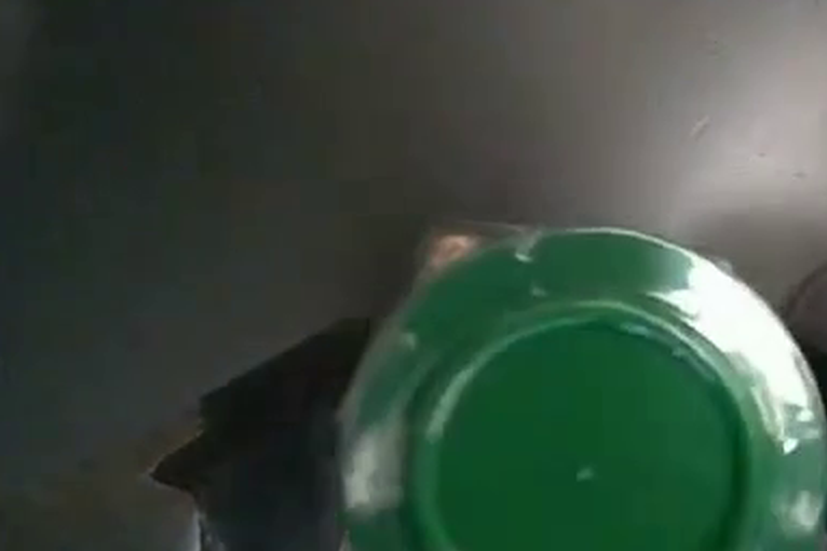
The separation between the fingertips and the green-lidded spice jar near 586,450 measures 4.4 cm.
